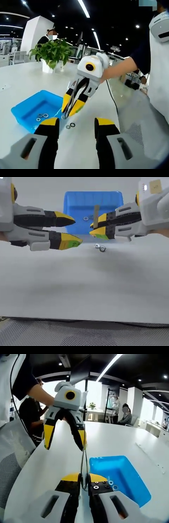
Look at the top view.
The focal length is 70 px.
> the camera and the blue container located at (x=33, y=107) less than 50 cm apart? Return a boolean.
True
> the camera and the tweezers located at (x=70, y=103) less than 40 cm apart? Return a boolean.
True
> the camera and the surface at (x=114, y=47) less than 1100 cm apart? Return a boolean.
True
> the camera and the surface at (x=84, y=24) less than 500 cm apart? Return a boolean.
True
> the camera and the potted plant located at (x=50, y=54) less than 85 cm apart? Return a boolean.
True
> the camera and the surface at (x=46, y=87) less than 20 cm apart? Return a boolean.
False
